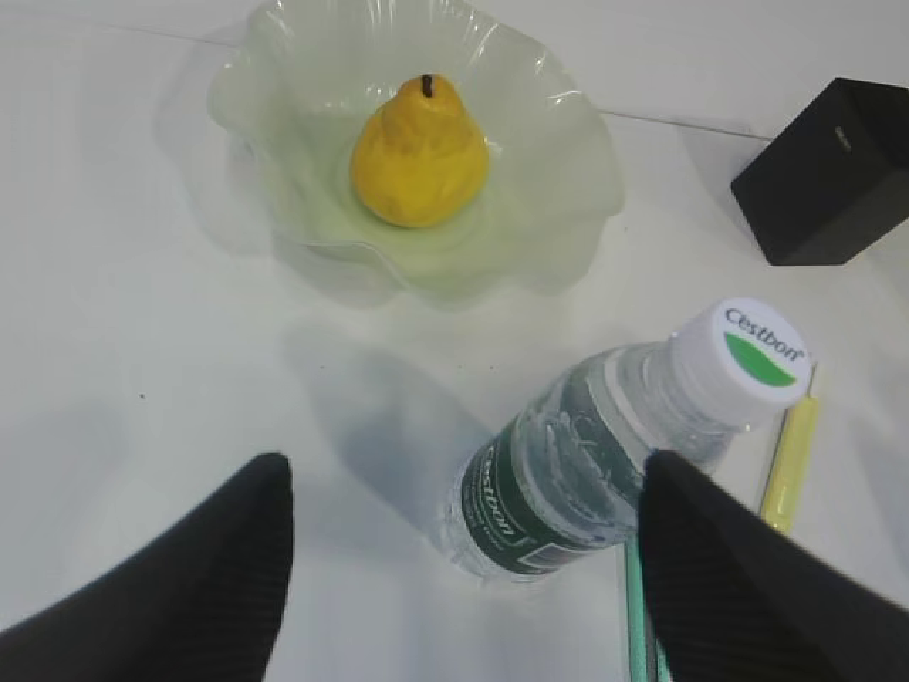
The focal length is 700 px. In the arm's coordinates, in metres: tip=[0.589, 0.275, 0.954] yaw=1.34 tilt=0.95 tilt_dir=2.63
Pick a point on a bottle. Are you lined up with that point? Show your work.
Bottle: at (544, 498)
Going straight down, the gripper lands at: (280, 631)
Error right in the image ≈ 0.068 m
Error up in the image ≈ 0.034 m
Image right, in the arm's axes = (cos(yaw), sin(yaw)) = (cos(1.34), sin(1.34)) = (0.229, 0.973)
Image up, in the arm's axes = (-sin(yaw), cos(yaw)) = (-0.973, 0.229)
Move = error right × image right + error up × image up = 0.068 × (0.229, 0.973) + 0.034 × (-0.973, 0.229) = (-0.018, 0.074) m
Target = tip + move = (0.589, 0.275) + (-0.018, 0.074) = (0.571, 0.349) m
Length of the move = √((-0.018)² + 0.074²) = 0.076 m
Lined up (within 0.02 m)? 0.076 ≥ 0.02, so no
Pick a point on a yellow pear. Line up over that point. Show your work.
Yellow pear: at (421, 157)
Going straight down, the gripper lands at: (280, 631)
Error right in the image ≈ 0.031 m
Error up in the image ≈ 0.211 m
Image right, in the arm's axes = (cos(yaw), sin(yaw)) = (cos(1.34), sin(1.34)) = (0.229, 0.973)
Image up, in the arm's axes = (-sin(yaw), cos(yaw)) = (-0.973, 0.229)
Move = error right × image right + error up × image up = 0.031 × (0.229, 0.973) + 0.211 × (-0.973, 0.229) = (-0.198, 0.078) m
Target = tip + move = (0.589, 0.275) + (-0.198, 0.078) = (0.391, 0.353) m
Length of the move = √((-0.198)² + 0.078²) = 0.213 m
Lined up before the move (within 0.02 m)? 0.213 ≥ 0.02, so no
